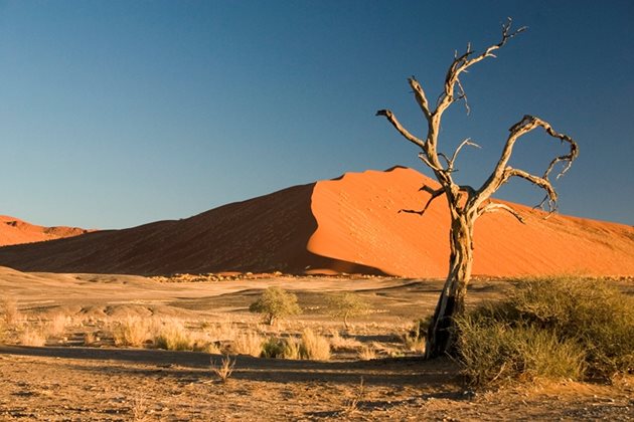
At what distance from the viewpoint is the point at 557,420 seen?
8.26m

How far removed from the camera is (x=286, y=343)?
778 inches

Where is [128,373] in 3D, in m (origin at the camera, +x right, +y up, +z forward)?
(-3.14, -2.70, 12.48)

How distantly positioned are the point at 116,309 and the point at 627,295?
21.8 metres

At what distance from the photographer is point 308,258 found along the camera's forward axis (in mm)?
66750

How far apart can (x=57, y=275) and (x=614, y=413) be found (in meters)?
52.3

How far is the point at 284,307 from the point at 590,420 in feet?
71.3

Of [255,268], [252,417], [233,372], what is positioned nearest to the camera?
[252,417]

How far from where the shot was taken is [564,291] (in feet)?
38.5

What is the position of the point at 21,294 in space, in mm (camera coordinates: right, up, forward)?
(-16567, -4713, 42062)

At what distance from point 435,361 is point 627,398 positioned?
12.8 ft

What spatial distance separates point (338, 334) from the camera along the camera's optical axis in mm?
23938

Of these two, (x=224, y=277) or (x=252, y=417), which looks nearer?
(x=252, y=417)

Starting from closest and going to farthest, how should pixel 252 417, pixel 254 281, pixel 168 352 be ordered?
1. pixel 252 417
2. pixel 168 352
3. pixel 254 281

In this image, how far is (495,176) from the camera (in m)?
13.8

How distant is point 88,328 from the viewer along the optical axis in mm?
24297

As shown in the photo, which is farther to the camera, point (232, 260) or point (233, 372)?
point (232, 260)

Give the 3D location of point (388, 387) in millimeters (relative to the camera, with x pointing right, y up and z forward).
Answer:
(1052, -2583, 10969)

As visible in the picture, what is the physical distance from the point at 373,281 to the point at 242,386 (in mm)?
46138

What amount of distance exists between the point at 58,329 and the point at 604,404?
673 inches

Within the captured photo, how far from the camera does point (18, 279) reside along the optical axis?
163 feet

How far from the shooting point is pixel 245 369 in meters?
13.1
